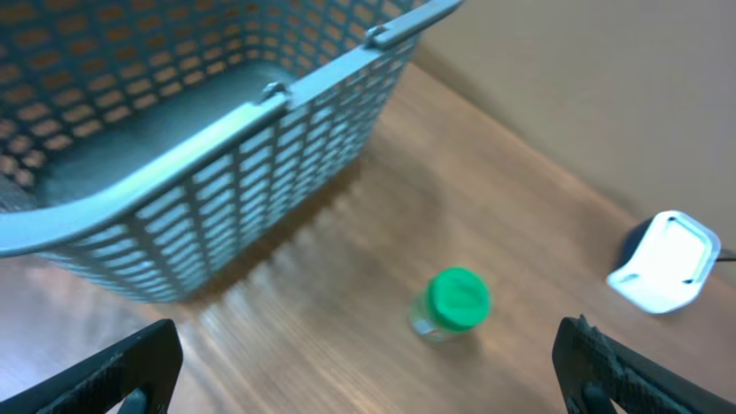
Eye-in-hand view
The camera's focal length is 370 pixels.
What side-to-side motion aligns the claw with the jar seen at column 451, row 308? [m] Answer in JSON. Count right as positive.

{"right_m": 0.086}

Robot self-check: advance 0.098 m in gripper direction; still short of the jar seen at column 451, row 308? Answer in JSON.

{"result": true}

